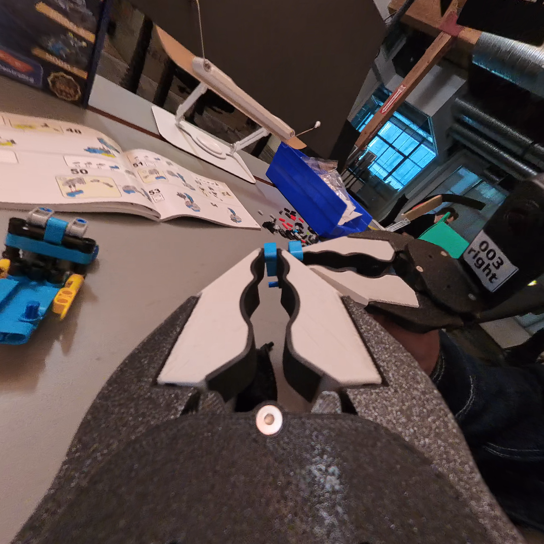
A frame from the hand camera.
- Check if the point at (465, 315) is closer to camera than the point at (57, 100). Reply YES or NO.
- YES
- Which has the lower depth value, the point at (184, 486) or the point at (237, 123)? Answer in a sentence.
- Of the two, the point at (184, 486) and the point at (237, 123), the one nearest the camera is the point at (184, 486).
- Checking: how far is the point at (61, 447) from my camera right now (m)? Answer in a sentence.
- The camera is separated from the point at (61, 447) by 0.108 metres.
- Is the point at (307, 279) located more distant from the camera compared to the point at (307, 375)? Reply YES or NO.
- YES
